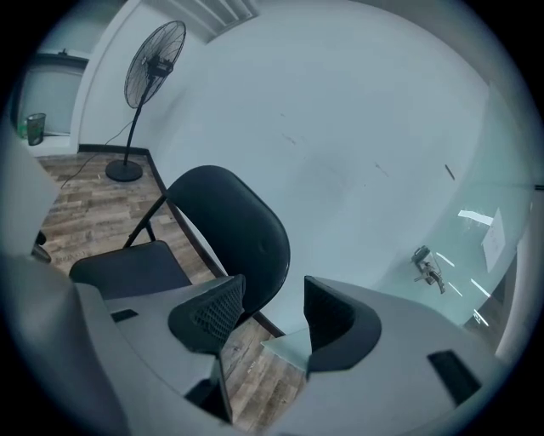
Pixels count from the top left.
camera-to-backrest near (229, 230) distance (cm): 31.0
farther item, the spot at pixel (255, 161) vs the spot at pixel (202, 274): spot at pixel (202, 274)
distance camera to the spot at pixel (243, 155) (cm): 63.9
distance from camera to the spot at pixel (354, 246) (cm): 48.9
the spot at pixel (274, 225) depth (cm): 29.8
